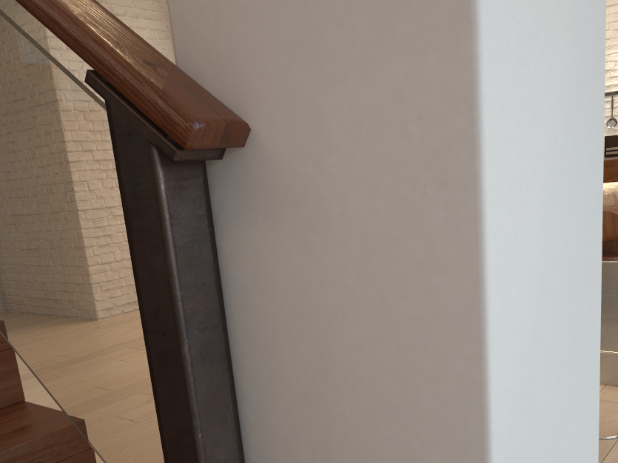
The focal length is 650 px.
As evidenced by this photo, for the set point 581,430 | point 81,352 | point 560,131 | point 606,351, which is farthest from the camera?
point 606,351

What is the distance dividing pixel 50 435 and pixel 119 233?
475mm

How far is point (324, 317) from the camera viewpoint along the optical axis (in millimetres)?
844

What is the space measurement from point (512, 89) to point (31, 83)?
748 millimetres

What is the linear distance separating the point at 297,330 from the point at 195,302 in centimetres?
15

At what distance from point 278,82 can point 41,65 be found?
0.44 meters

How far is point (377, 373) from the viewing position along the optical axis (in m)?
0.80

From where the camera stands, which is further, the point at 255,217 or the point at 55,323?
the point at 55,323

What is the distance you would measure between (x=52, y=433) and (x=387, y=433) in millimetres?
720

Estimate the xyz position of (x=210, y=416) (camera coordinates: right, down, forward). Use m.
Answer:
(-0.14, 0.27, 0.91)

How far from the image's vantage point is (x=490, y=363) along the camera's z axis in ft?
2.34

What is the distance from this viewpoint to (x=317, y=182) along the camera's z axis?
2.71 feet

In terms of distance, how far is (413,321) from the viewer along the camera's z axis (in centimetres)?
76

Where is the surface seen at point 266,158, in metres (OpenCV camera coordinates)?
(-0.06, -0.09, 0.87)

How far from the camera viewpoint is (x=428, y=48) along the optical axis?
716 millimetres

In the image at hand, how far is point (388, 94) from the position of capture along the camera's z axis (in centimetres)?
75

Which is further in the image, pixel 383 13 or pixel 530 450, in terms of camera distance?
pixel 530 450

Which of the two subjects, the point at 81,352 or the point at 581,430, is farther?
the point at 81,352

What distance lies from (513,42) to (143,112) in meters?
0.44

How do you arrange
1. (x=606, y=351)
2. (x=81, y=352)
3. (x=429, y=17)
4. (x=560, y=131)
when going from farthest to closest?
(x=606, y=351), (x=81, y=352), (x=560, y=131), (x=429, y=17)

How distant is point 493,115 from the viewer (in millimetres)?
708

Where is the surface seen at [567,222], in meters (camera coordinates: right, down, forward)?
(0.35, -0.01, 0.91)

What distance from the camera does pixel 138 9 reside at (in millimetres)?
5690
